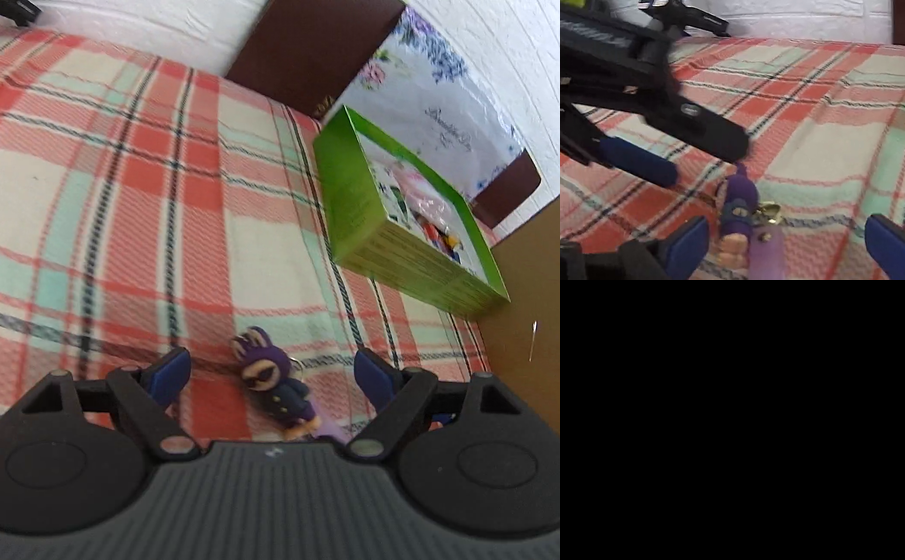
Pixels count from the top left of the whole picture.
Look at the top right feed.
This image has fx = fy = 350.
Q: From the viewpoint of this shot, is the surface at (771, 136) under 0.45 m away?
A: yes
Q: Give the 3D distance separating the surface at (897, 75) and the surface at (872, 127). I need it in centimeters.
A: 12.6 cm
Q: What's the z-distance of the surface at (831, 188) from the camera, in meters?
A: 0.214 m
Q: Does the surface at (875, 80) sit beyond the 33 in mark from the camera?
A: no
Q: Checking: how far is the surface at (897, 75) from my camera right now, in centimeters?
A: 35.2 cm
